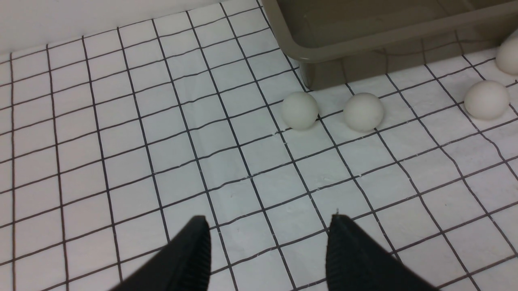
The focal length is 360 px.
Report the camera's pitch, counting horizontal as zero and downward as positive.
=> ~58°
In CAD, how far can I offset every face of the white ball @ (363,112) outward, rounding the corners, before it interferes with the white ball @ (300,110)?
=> ~2.7 cm
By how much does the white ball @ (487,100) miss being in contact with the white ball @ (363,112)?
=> ~9.4 cm
